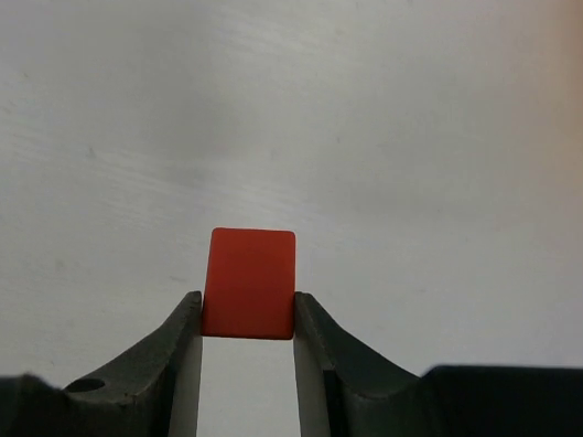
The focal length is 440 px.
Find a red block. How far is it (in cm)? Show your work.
Pixel: (250, 284)
Edge pixels: (247, 336), (252, 229)
Span in pixels = √((252 - 247)² + (336 - 229)²) = 107 px
Actual span ≈ 3.5 cm
Distance from the camera = focal length × actual span / span in pixels = 440 × 3.5 / 107 = 14.4 cm
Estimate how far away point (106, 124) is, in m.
0.195
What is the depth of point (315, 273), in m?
0.244
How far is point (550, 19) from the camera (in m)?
0.195
